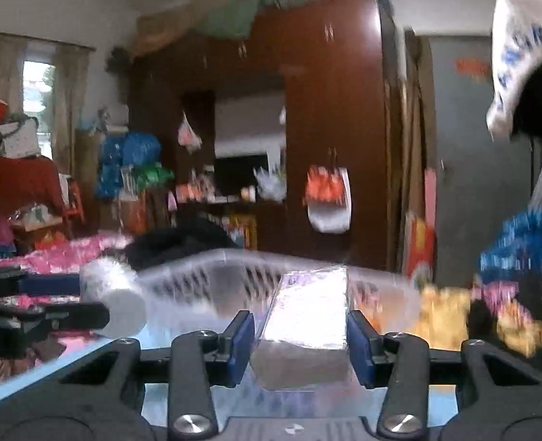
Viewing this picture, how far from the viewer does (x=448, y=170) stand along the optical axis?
2371 millimetres

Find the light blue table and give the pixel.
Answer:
[38, 373]

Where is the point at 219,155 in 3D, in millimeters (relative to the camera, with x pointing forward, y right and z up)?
(3565, -522, 651)

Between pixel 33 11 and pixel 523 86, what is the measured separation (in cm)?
418.0

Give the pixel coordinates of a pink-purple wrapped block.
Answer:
(309, 312)

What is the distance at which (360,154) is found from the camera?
94.89 inches

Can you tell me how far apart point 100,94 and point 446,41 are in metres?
3.509

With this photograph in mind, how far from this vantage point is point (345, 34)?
2.325 metres

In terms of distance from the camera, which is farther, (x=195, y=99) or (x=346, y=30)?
(x=195, y=99)

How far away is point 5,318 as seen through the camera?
0.157 metres

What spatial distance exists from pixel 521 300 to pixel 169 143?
3109 mm

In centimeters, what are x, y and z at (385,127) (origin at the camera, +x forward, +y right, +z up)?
(230.1, 76.7, 64.3)

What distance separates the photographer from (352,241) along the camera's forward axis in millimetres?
2518

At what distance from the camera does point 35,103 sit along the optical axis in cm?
293.6

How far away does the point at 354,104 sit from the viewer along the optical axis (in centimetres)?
238.6

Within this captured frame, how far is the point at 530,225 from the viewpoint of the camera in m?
1.333

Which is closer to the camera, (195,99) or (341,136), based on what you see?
(341,136)

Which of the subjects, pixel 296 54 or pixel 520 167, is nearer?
pixel 520 167

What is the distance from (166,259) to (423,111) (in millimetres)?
2185
